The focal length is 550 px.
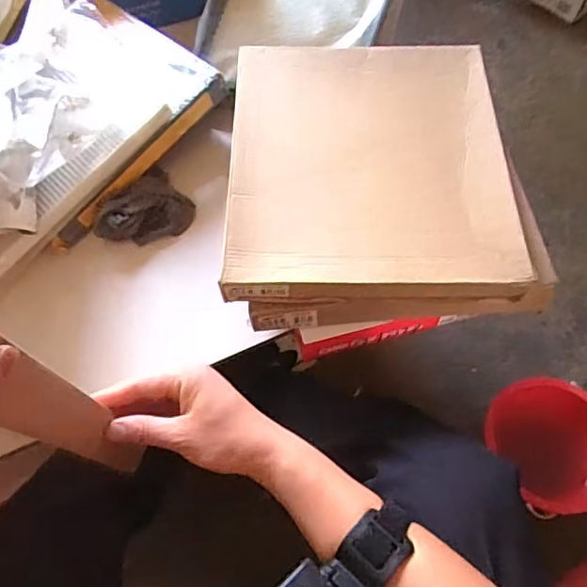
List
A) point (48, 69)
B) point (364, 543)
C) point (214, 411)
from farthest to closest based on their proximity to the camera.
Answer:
point (48, 69) → point (214, 411) → point (364, 543)

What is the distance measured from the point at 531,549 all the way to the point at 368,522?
127 mm

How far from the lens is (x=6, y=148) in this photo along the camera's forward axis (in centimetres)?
45.9

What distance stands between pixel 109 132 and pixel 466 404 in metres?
0.752

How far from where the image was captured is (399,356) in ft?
3.296

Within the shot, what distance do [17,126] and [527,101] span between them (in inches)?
42.80

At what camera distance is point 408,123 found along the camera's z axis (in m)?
0.524

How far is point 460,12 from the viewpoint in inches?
55.80

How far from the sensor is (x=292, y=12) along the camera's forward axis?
655mm

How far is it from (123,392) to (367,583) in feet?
0.695

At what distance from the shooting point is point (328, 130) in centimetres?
51.9

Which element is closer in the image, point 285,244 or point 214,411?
point 214,411

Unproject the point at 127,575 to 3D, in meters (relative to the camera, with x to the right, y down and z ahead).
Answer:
(-0.248, 0.420, 0.822)

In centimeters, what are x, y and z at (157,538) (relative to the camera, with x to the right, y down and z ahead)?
(-20.6, 37.1, 83.4)

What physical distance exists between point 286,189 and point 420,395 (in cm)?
64.4

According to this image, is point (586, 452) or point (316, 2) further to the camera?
point (586, 452)

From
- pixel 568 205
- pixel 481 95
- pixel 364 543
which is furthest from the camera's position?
pixel 568 205

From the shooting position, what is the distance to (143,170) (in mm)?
590

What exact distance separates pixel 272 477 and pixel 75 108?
409 millimetres

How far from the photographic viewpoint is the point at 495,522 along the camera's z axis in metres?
0.385

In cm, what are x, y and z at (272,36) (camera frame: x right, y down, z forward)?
(-2.5, -30.4, 65.1)

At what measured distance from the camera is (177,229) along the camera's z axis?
59.3cm

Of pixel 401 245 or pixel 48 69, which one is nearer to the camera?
pixel 401 245
